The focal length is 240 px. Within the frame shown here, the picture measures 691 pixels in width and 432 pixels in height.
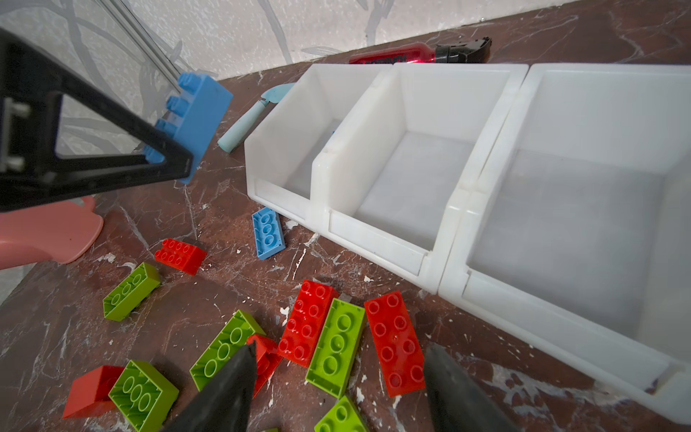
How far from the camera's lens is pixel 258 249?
28.2cm

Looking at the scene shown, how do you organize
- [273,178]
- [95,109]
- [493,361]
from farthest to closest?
1. [273,178]
2. [493,361]
3. [95,109]

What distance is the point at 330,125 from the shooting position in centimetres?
36.7

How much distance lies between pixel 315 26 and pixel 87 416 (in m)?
0.654

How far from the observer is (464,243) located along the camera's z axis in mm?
158

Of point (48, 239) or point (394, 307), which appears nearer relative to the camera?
point (394, 307)

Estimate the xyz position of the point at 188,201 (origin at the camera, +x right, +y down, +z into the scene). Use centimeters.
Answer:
(-24.7, -2.5, 40.4)

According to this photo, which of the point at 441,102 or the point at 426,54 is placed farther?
the point at 426,54

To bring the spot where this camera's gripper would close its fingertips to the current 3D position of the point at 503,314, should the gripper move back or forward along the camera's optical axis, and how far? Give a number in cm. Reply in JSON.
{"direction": "forward", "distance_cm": 6.0}

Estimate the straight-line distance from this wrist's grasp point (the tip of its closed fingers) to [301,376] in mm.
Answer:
141

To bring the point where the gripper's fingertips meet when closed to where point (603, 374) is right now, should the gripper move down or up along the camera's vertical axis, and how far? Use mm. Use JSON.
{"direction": "down", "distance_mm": 28}

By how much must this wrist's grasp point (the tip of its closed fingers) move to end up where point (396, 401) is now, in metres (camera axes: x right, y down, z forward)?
(0.045, 0.077, 0.085)

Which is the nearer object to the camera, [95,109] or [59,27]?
[95,109]

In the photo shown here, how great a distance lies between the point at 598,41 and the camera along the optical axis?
283 millimetres

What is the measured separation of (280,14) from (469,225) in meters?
0.574

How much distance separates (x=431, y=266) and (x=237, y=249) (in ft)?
0.780

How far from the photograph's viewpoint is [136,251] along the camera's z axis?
0.383 meters

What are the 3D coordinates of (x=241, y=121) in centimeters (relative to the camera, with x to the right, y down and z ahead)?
(-16.6, -15.7, 42.6)

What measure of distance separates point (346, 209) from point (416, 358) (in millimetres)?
139

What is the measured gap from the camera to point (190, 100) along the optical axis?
14.8 cm

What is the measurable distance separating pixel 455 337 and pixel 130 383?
0.310m

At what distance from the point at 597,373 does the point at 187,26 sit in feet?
2.810

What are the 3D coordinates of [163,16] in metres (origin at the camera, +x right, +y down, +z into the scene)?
(-0.422, -0.461, 0.592)

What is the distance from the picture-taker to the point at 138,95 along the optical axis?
2.168 feet

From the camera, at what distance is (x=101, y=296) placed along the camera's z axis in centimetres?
35.7

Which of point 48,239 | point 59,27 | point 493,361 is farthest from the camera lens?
point 59,27

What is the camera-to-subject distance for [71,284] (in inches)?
15.65
